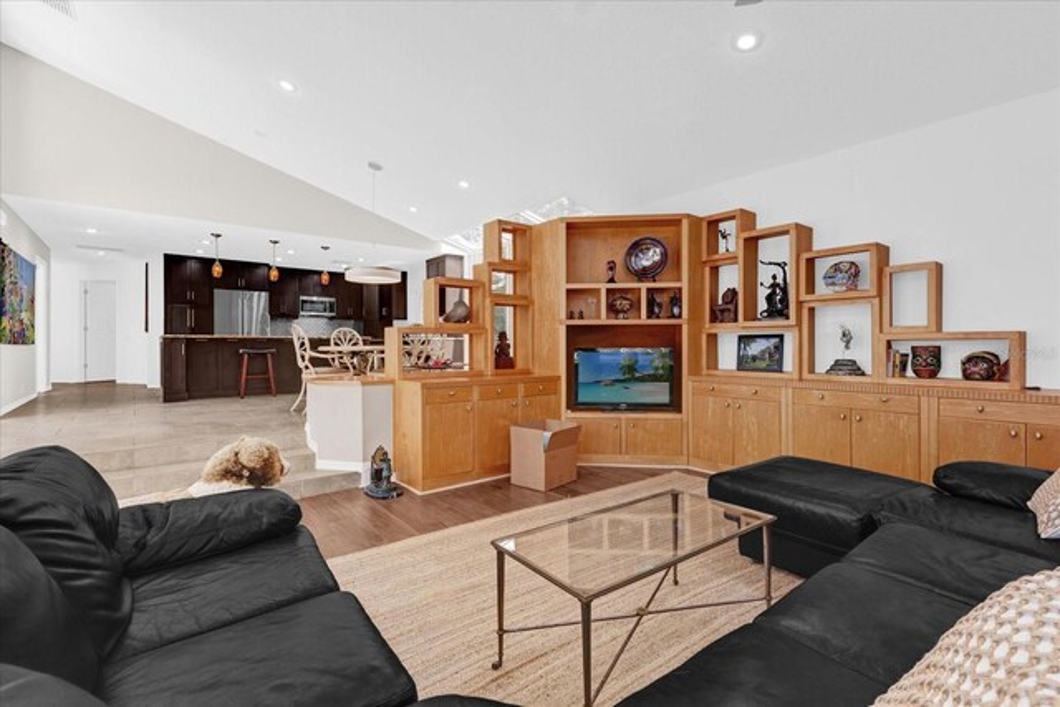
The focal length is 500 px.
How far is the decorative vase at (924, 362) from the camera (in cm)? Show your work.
Endpoints: (926, 345), (926, 379)
Real size: about 23.7 cm
Size in the image = 379 - 345 = 34 px
Distance = focal length * real size / size in the image = 500 * 23.7 / 34 = 348.5 cm
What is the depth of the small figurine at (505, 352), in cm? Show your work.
Endpoints: (503, 330), (504, 369)
Real size: about 39.4 cm
Size in the image = sqrt((504 - 503)^2 + (369 - 330)^2) = 39 px
Distance = focal length * real size / size in the image = 500 * 39.4 / 39 = 505.1 cm
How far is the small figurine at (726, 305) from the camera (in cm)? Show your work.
Endpoints: (726, 288), (726, 323)
Real size: about 32.9 cm
Size in the image = 323 - 288 = 35 px
Distance = focal length * real size / size in the image = 500 * 32.9 / 35 = 470.0 cm
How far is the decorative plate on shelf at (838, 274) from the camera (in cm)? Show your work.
Endpoints: (821, 276), (860, 276)
Real size: about 29.7 cm
Size in the image = 860 - 821 = 39 px
Distance = focal length * real size / size in the image = 500 * 29.7 / 39 = 380.8 cm
